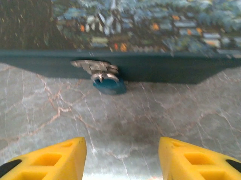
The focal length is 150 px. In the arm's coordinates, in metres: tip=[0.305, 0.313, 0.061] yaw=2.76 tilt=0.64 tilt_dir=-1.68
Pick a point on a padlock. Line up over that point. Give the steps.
Padlock: pixel (108, 85)
Spot straight below the gripper: (132, 134)
Offset right in the image ~ -0.013 m
Offset up in the image ~ 0.041 m
Image right, in the arm's axes = (cos(yaw), sin(yaw)) = (cos(2.76), sin(2.76)) = (-0.928, 0.372)
Image up, in the arm's axes = (-sin(yaw), cos(yaw)) = (-0.372, -0.928)
Move = offset right * image right + offset up * image up = -0.013 * (-0.928, 0.372) + 0.041 * (-0.372, -0.928) = (-0.003, -0.043) m
Goal = tip + move = (0.305, 0.313) + (-0.003, -0.043) = (0.302, 0.270) m
Length of the move = sqrt((-0.003)**2 + (-0.043)**2) = 0.043 m
Lined up already (within 0.02 m)? 0.043 >= 0.02, so no
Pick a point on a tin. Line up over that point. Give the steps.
Tin: pixel (158, 26)
Spot straight below the gripper: (132, 134)
Offset right in the image ~ 0.024 m
Offset up in the image ~ 0.059 m
Image right, in the arm's axes = (cos(yaw), sin(yaw)) = (cos(2.76), sin(2.76)) = (-0.928, 0.372)
Image up, in the arm's axes = (-sin(yaw), cos(yaw)) = (-0.372, -0.928)
Move = offset right * image right + offset up * image up = 0.024 * (-0.928, 0.372) + 0.059 * (-0.372, -0.928) = (-0.044, -0.046) m
Goal = tip + move = (0.305, 0.313) + (-0.044, -0.046) = (0.261, 0.267) m
Length of the move = sqrt((-0.044)**2 + (-0.046)**2) = 0.064 m
Lined up already (within 0.02 m)? 0.064 >= 0.02, so no
